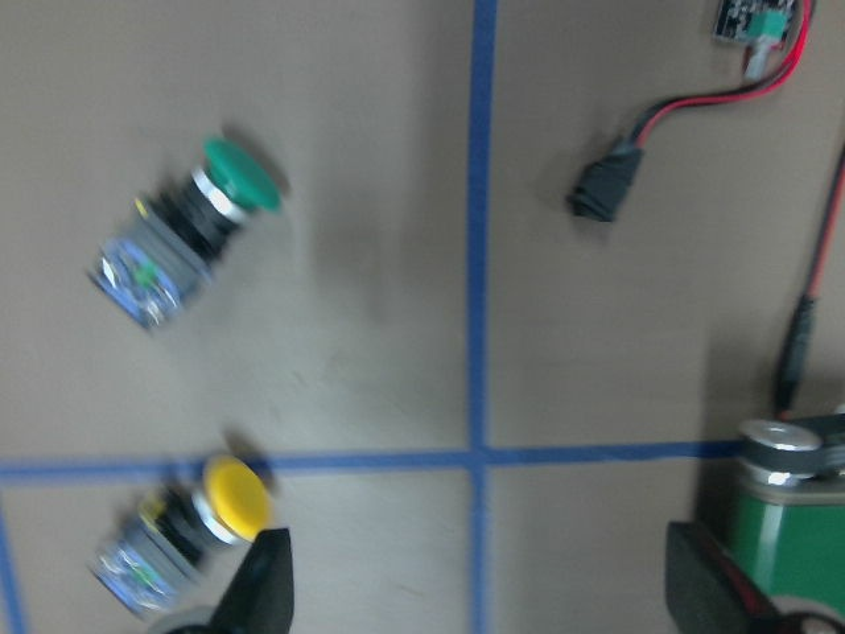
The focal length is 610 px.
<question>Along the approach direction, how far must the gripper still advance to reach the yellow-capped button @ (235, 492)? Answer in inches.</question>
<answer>4.6in.</answer>
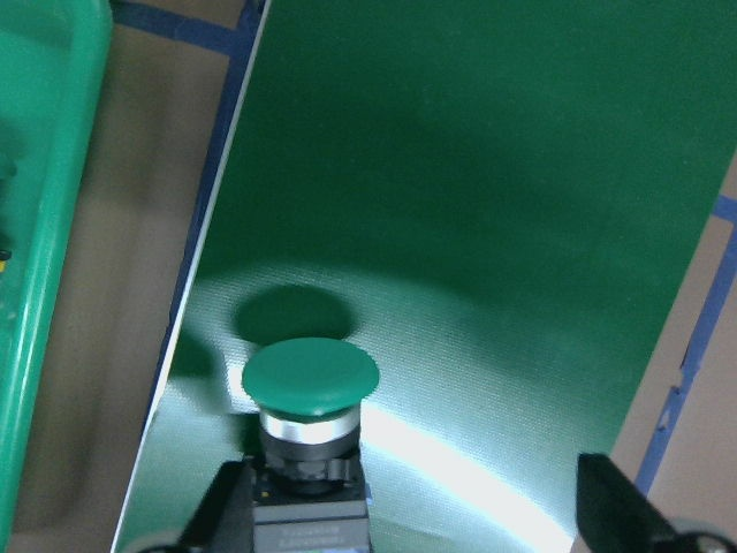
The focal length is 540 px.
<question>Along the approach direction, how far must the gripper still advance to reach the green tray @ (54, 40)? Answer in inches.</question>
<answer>2.3in.</answer>
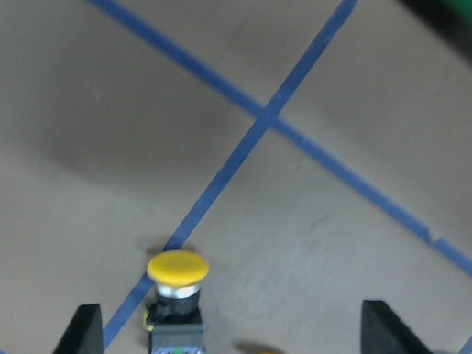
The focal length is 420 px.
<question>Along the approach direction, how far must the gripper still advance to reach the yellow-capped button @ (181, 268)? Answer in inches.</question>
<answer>4.3in.</answer>
